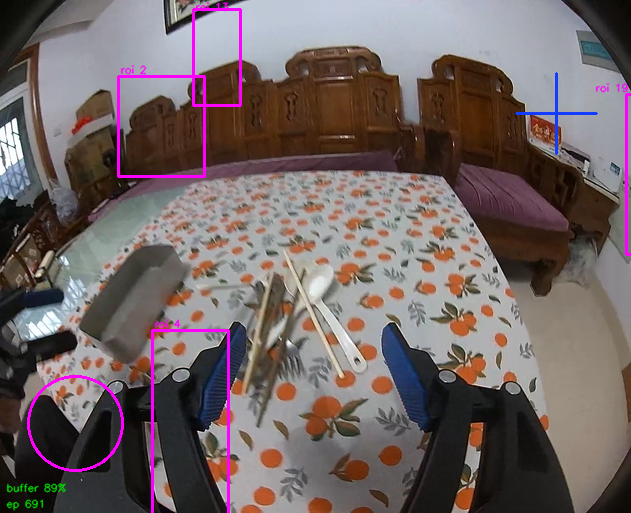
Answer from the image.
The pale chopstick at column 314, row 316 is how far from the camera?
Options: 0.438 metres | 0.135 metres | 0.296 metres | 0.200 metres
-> 0.296 metres
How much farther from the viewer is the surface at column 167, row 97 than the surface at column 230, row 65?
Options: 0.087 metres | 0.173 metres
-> 0.173 metres
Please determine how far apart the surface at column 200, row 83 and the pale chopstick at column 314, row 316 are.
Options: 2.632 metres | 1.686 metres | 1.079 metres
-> 1.686 metres
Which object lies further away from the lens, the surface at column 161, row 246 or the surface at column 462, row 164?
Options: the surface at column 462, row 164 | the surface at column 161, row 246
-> the surface at column 462, row 164
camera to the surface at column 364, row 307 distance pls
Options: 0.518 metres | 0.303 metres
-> 0.303 metres
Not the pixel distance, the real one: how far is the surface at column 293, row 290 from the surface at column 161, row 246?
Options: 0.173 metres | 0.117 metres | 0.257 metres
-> 0.257 metres
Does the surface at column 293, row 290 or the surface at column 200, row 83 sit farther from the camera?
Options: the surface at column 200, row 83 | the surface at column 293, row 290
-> the surface at column 200, row 83
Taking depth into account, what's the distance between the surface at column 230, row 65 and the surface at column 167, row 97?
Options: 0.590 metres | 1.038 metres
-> 0.590 metres
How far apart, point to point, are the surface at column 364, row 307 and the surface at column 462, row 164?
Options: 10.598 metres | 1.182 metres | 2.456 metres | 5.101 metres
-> 1.182 metres
